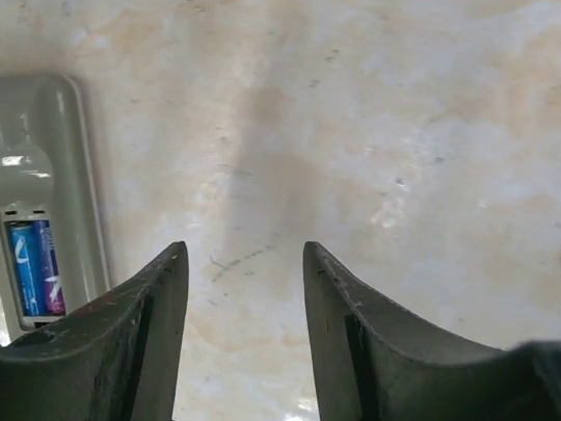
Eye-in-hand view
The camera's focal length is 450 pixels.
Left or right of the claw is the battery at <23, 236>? Left.
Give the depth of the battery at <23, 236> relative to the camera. 191 mm.
